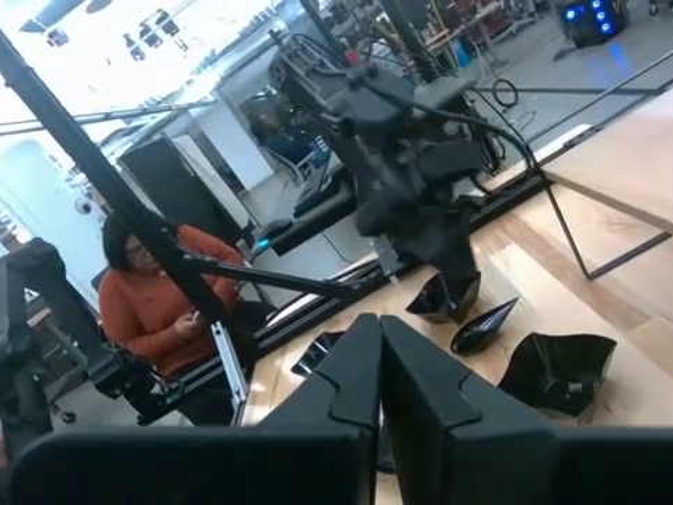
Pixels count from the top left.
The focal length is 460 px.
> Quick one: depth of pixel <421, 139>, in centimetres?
47.9
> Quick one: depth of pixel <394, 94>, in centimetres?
46.2
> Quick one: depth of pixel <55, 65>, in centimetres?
401.5
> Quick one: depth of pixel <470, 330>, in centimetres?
54.3
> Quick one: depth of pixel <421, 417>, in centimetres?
7.0
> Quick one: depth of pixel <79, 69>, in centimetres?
408.8
